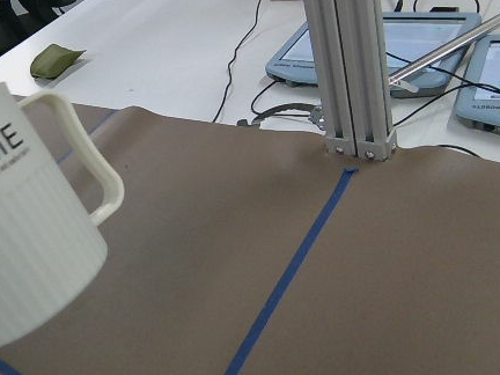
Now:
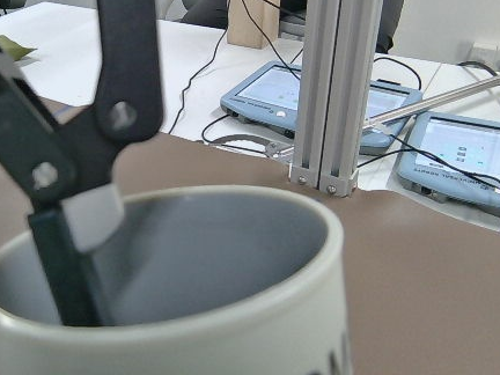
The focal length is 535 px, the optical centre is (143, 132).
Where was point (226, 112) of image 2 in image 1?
[273, 79]
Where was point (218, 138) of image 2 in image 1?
[265, 110]
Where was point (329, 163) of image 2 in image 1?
[361, 128]
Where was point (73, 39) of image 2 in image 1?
[119, 32]
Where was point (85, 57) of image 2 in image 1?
[132, 48]
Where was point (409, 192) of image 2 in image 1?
[469, 134]
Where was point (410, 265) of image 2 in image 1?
[455, 224]
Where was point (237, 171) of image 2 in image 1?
[276, 150]
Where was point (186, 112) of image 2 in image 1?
[234, 87]
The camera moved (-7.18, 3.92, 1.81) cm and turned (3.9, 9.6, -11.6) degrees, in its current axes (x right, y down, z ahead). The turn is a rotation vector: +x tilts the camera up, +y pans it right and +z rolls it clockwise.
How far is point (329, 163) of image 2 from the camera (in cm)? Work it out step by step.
In image 1: (361, 128)
Lens distortion: small
Without the rotation = (361, 128) rotated by (-3.9, -9.6, 11.6) degrees = (257, 197)
Disparity in x = 257 - 329 = -72 px
Pixels from centre = 257 - 143 = 114 px
Depth = (focal length · move right - pixels from centre · move ahead) / disparity = (535 · (-7.18) - 114 · 1.81) / (-72) = (-3841.3 - 206.34) / (-72) = -4047.64 / (-72) = 56.2 cm
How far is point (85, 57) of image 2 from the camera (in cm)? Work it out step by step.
In image 1: (132, 48)
Lens distortion: small
Without the rotation = (132, 48) rotated by (-3.9, -9.6, 11.6) degrees = (56, 74)
Disparity in x = 56 - 85 = -29 px
Pixels from centre = 56 - 143 = -87 px
Depth = (focal length · move right - pixels from centre · move ahead) / disparity = (535 · (-7.18) - (-87) · 1.81) / (-29) = (-3841.3 - (-157.47)) / (-29) = -3683.83 / (-29) = 127.0 cm
